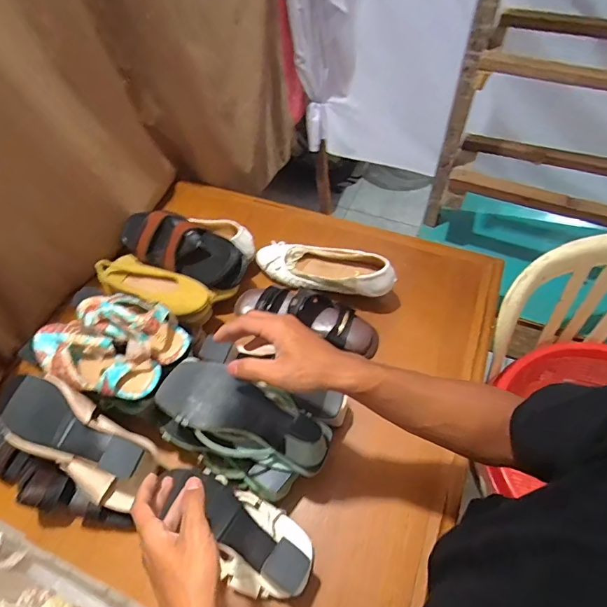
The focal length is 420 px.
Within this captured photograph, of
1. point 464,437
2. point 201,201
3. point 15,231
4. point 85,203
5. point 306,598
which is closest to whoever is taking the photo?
point 464,437

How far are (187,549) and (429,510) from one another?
37.7 centimetres

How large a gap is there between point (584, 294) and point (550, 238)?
0.266 m

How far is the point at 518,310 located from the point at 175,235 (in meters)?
0.608

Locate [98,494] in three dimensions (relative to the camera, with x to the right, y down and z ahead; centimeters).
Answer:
(-27.0, 25.1, 54.4)

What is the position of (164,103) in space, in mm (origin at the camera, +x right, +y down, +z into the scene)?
(-264, -381, 792)

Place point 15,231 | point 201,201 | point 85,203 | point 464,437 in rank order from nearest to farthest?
1. point 464,437
2. point 15,231
3. point 85,203
4. point 201,201

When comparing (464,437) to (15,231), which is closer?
(464,437)

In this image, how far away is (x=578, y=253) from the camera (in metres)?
0.683

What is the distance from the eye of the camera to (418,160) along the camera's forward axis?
1.047 metres

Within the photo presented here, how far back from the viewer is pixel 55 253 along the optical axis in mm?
749

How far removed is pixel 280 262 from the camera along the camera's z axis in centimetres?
79.0

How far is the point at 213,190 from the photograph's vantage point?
952mm

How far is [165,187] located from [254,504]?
2.332 feet

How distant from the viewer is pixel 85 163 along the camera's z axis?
685 mm

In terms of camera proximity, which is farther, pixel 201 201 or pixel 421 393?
pixel 201 201

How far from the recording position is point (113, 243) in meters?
0.837

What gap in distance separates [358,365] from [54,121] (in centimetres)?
56.0

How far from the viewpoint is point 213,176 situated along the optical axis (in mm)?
980

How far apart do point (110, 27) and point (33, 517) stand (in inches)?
30.68

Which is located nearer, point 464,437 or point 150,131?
point 464,437

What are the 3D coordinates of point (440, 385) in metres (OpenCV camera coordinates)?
(0.142, 0.086, 0.437)

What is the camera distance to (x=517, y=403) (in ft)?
1.395
